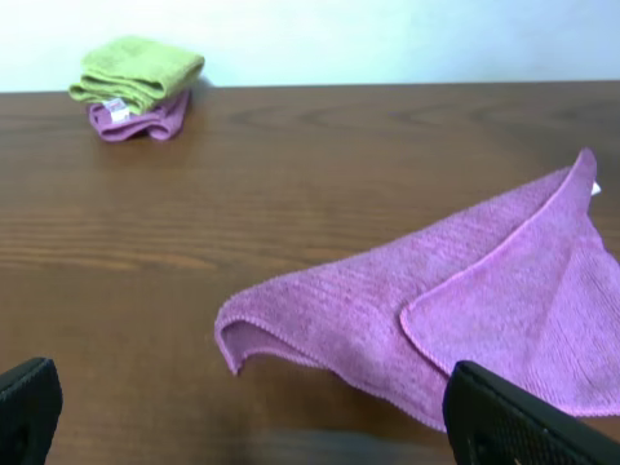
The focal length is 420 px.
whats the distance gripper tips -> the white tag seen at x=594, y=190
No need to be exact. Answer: 0.44 m
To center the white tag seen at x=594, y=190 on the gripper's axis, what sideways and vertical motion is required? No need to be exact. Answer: right: 0.32 m and down: 0.06 m
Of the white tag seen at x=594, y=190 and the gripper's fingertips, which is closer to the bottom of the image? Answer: the gripper's fingertips
